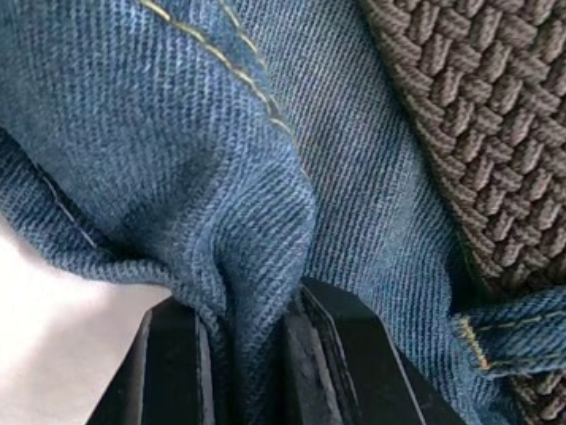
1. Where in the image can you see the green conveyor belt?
No green conveyor belt in view.
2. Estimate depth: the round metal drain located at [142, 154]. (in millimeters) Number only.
Can't see any round metal drain.
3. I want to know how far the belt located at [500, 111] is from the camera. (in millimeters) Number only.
94
